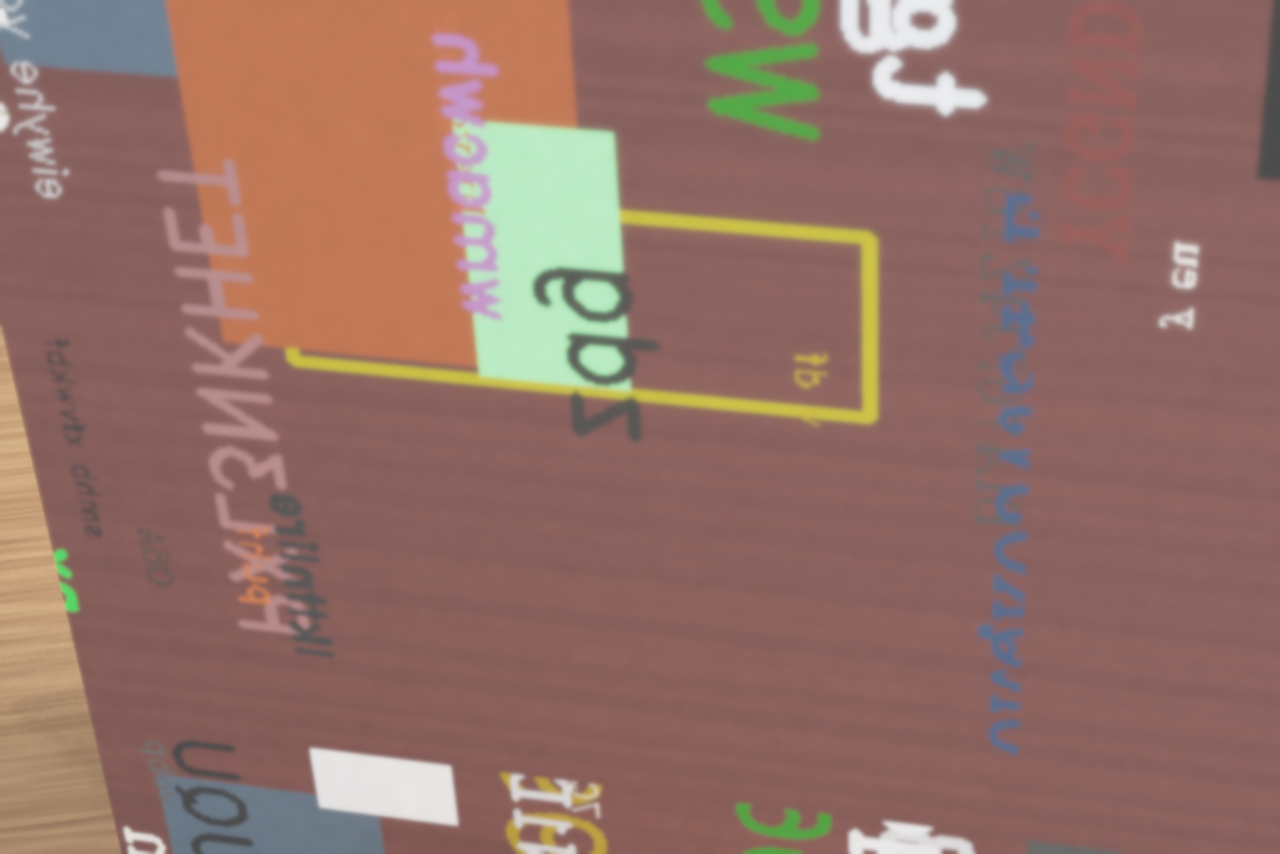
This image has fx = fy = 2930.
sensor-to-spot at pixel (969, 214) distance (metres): 0.213
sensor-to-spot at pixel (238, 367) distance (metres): 0.238
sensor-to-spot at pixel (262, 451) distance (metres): 0.243
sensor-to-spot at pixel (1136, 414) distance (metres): 0.220
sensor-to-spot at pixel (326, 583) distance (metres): 0.251
